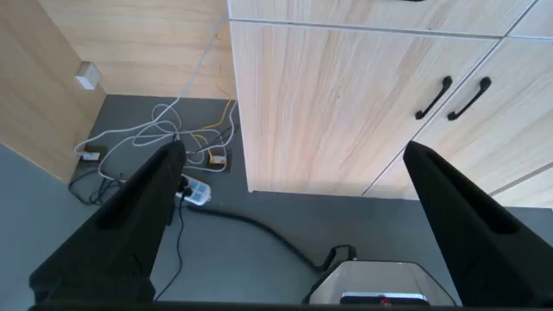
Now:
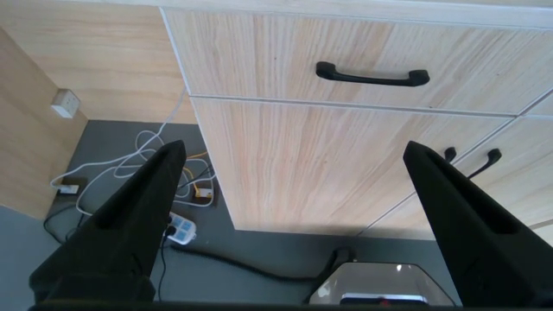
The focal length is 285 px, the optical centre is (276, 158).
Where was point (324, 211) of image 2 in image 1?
[333, 161]
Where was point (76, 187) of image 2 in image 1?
[97, 154]
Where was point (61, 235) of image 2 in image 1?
[85, 196]
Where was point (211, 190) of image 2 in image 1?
[224, 157]
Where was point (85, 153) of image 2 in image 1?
[105, 123]
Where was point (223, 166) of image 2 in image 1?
[247, 105]
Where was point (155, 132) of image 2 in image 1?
[169, 104]
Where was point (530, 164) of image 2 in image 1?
[516, 96]
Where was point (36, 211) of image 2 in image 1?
[63, 174]
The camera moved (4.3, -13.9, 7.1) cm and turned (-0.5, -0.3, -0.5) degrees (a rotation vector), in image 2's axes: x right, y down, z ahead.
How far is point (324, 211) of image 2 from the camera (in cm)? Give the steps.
Match in image 1: (333, 161)
Lens distortion: small
Corrected for the turn = (333, 161) rotated by (0.5, 0.3, 0.5) degrees = (335, 159)
Parallax in y = 159 - 211 = -52 px
Pixels from centre = 159 - 158 = 1 px
Depth = (focal length * move down - pixels from centre * move ahead) / parallax = (285 * (-13.9) - 1 * 7.1) / (-52) = (-3961.5 - 7.1) / (-52) = -3968.6 / (-52) = 76.3 cm
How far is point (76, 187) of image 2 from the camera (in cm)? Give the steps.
Match in image 1: (97, 154)
Lens distortion: small
Corrected for the turn = (97, 154) rotated by (0.5, 0.3, 0.5) degrees = (99, 150)
Parallax in y = 150 - 187 = -37 px
Pixels from centre = 150 - 158 = -8 px
Depth = (focal length * move down - pixels from centre * move ahead) / parallax = (285 * (-13.9) - (-8) * 7.1) / (-37) = (-3961.5 - (-56.8)) / (-37) = -3904.7 / (-37) = 105.5 cm
